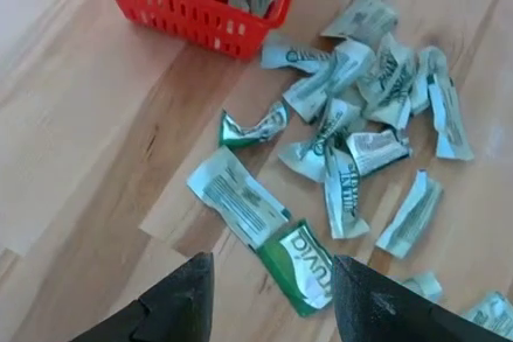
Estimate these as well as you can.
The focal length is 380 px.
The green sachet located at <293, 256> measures 0.04 m across.
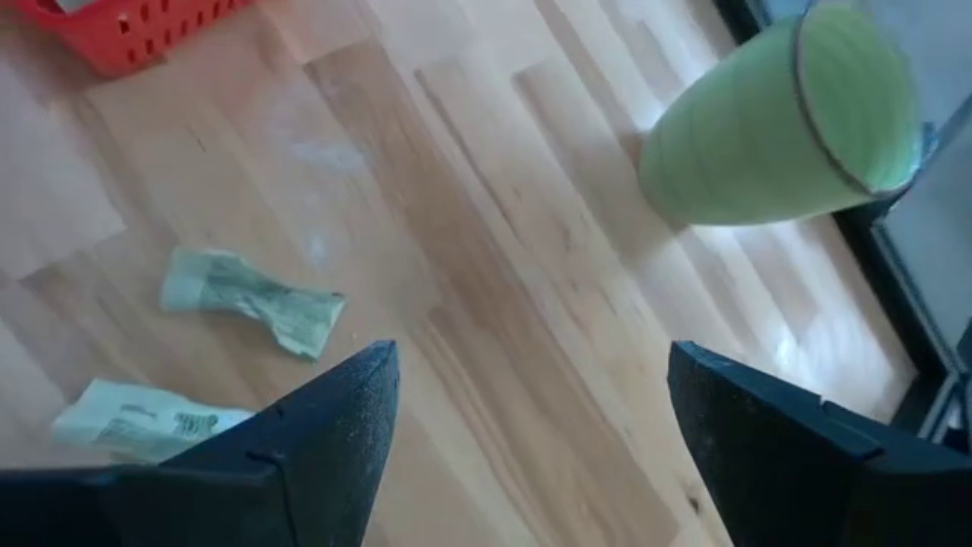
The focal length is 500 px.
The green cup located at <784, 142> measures 0.08 m across.
